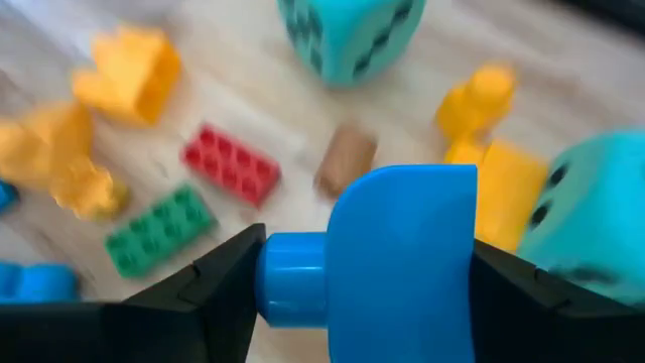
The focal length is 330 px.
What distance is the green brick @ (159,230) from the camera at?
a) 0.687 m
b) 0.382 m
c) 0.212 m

c

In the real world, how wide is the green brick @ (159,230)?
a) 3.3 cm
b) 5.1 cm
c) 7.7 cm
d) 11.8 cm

a

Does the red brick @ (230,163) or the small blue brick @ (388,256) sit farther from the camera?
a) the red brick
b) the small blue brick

a

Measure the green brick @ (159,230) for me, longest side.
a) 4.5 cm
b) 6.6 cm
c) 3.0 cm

b

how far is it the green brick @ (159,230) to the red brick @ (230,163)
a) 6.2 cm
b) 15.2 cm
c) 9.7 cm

a

